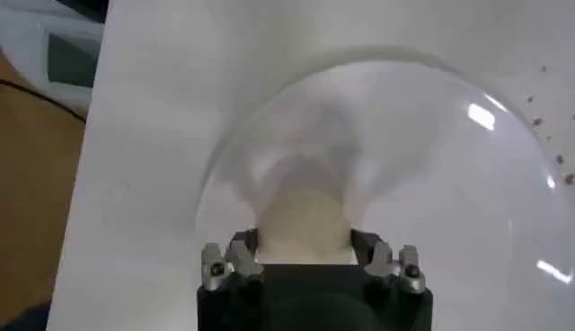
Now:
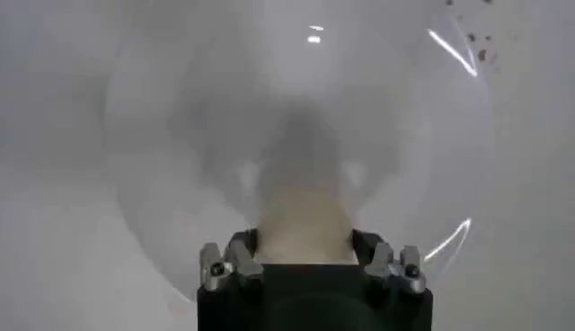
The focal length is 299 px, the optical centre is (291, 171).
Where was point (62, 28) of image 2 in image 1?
[165, 133]
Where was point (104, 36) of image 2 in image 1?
[198, 141]
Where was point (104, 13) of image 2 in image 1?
[201, 121]
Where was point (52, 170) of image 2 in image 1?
[143, 255]
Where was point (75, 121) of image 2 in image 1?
[166, 215]
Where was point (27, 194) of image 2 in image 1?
[121, 274]
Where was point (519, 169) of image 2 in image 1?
out of view
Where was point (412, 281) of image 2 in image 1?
on the gripper
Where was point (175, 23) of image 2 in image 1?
[262, 140]
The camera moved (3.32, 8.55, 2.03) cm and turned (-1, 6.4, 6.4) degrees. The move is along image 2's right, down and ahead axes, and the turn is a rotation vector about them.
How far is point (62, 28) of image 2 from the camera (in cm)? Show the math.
Match in image 1: (165, 133)
Lens distortion: small
With the camera's turn undone = (165, 133) rotated by (1, -6.4, -6.4) degrees = (119, 142)
Disparity in y = 142 - 28 = 114 px
Pixels from centre = 142 - 171 = -29 px
Depth = (focal length × move down - pixels from centre × move ahead) / disparity = (299 × 8.55 - (-29) × 2.03) / 114 = (2556.45 - (-58.87)) / 114 = 2615.32 / 114 = 22.9 cm
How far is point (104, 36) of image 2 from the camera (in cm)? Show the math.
Match in image 1: (198, 141)
Lens distortion: small
With the camera's turn undone = (198, 141) rotated by (1, -6.4, -6.4) degrees = (157, 147)
Disparity in y = 147 - 36 = 111 px
Pixels from centre = 147 - 171 = -24 px
Depth = (focal length × move down - pixels from centre × move ahead) / disparity = (299 × 8.55 - (-24) × 2.03) / 111 = (2556.45 - (-48.72)) / 111 = 2605.17 / 111 = 23.5 cm
